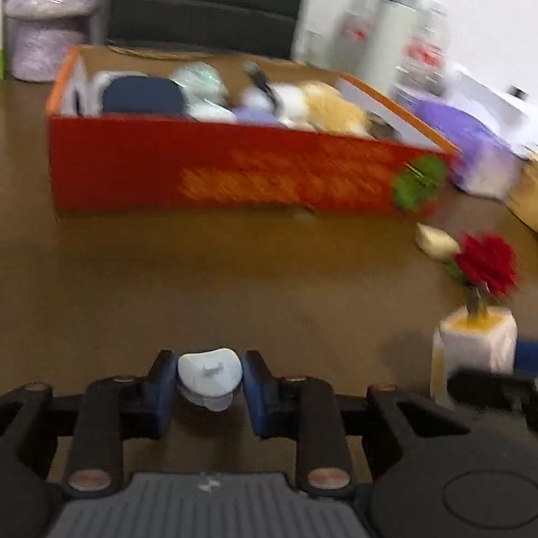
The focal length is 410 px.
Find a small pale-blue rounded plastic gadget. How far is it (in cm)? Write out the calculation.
Location: (209, 376)
Endpoints: (208, 351), (212, 411)
Size in pixels = √((212 − 208)² + (411 − 351)²) = 60 px
Physical size ≈ 2.2 cm
Depth = focal length × physical size ÷ size in pixels = 410 × 2.2 ÷ 60 = 15.0 cm
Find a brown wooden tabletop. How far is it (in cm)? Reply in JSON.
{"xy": [106, 288], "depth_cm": 21.3}
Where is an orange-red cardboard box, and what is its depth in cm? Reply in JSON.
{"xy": [242, 168], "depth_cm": 26.1}
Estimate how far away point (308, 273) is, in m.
0.247
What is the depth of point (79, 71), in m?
0.358
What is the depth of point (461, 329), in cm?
15.4
